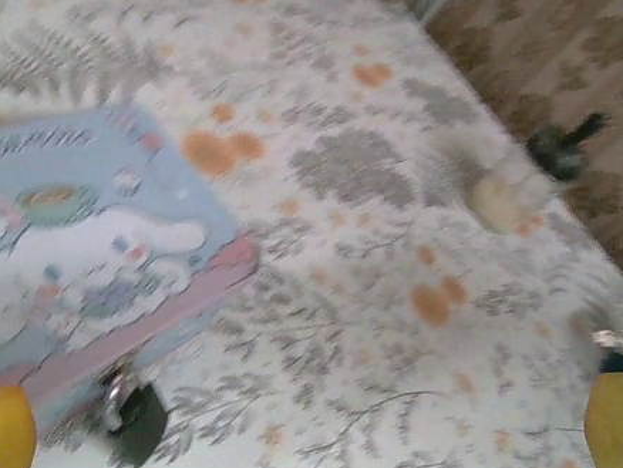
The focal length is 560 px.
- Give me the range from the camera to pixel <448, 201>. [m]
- ~0.578m
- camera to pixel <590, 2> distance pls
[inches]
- ~27.5in
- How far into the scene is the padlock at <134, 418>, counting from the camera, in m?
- ~0.265m
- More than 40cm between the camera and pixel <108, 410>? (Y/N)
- N
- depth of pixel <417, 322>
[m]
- ~0.448m
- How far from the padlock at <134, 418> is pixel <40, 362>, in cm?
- ~6.7cm
